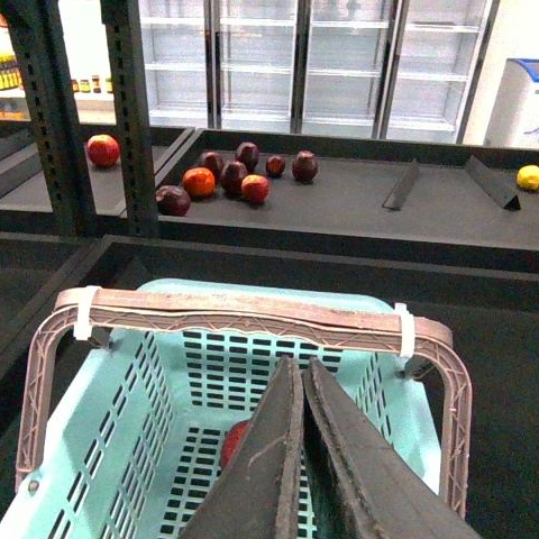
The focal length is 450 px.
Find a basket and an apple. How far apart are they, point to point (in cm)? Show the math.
Basket: at (139, 423), depth ≈ 46.5 cm
Apple: at (256, 185), depth ≈ 119.6 cm
Difference in the image plane ≈ 41.1 cm
Depth difference = 119.6 - 46.5 = 73.1 cm
Straight-line distance = √(difference in the image plane² + depth difference²) = √(41.1² + 73.1²) = 83.9 cm
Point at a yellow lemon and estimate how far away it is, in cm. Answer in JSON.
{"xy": [531, 176], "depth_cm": 135.5}
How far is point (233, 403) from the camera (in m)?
0.577
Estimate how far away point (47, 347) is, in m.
0.297
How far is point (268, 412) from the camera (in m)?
0.081
